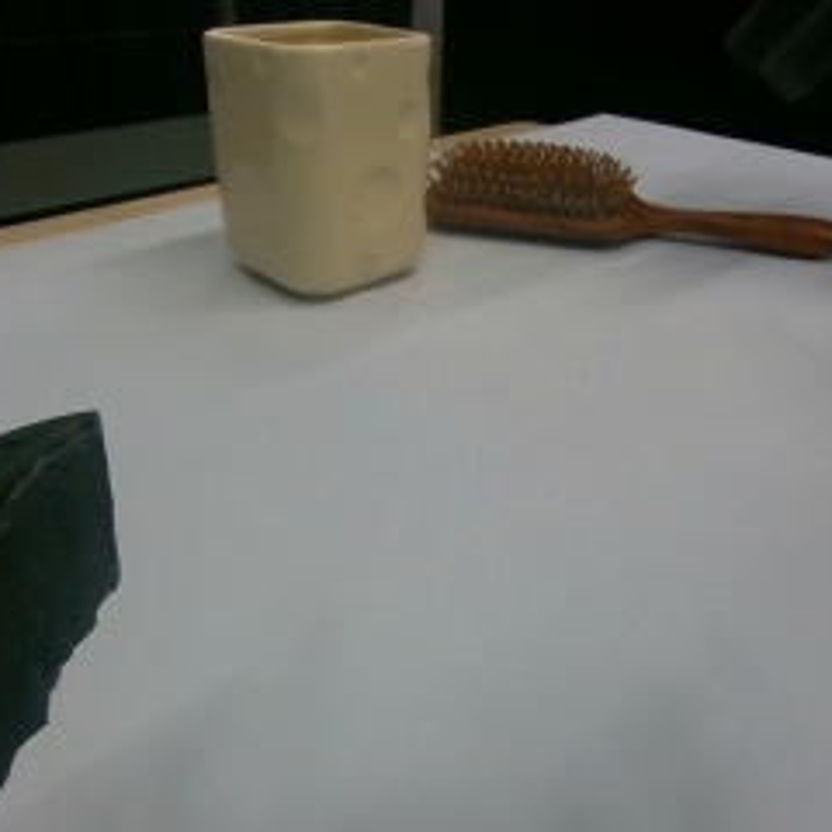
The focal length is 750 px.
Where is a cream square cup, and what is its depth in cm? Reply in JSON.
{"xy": [317, 81], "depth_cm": 30.0}
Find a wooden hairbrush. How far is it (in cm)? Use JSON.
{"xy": [532, 188], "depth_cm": 41.6}
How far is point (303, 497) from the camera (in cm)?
23.1
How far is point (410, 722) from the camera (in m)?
0.166
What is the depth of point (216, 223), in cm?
44.3
